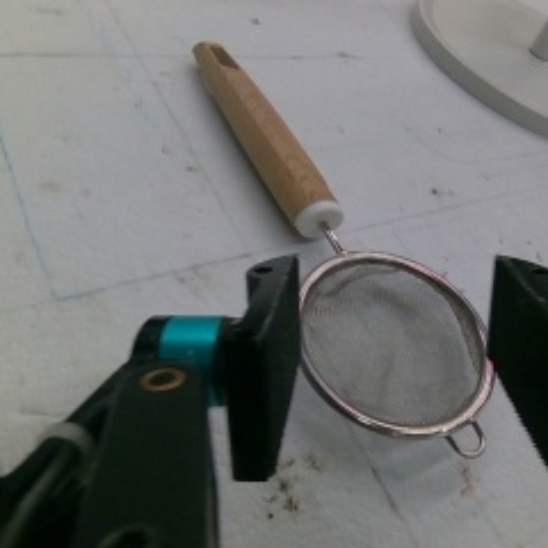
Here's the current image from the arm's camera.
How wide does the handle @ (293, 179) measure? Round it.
2 cm

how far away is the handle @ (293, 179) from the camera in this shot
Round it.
19 cm

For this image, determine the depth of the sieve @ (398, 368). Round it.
17 cm

